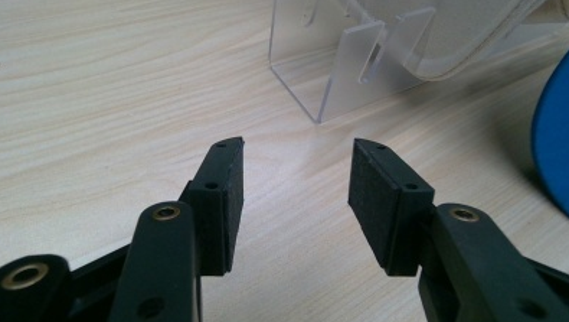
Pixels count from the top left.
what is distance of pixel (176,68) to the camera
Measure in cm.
The distance between the lens and pixel (176,68) is 22.2 cm.
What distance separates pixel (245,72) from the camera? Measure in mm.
In camera coordinates, pixel (245,72) has a depth of 228 mm.
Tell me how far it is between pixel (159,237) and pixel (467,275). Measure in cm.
Pixel (159,237) and pixel (467,275) sit about 6.0 cm from each other.
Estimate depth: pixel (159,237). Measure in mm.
In this image, the depth of pixel (159,237) is roughly 66 mm.
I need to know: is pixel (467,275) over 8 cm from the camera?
No
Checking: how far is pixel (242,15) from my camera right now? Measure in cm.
The depth of pixel (242,15) is 27.4 cm.
